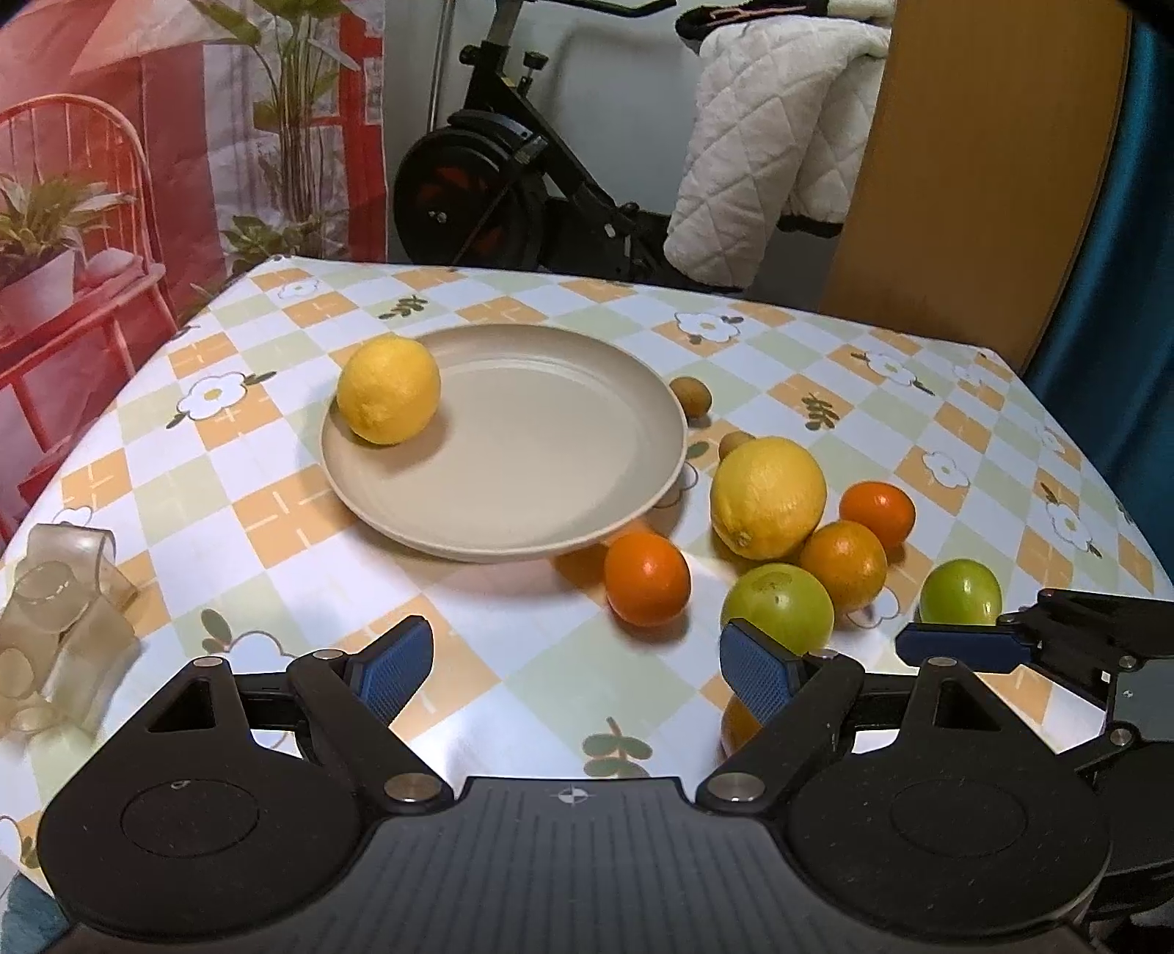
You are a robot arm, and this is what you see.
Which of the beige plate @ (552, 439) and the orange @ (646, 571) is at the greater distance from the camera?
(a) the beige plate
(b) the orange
a
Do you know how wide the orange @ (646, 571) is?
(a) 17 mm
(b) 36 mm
b
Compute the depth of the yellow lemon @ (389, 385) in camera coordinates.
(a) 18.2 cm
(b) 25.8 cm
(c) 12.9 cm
b
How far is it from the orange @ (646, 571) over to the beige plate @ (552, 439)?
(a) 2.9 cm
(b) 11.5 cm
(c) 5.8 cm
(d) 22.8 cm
b
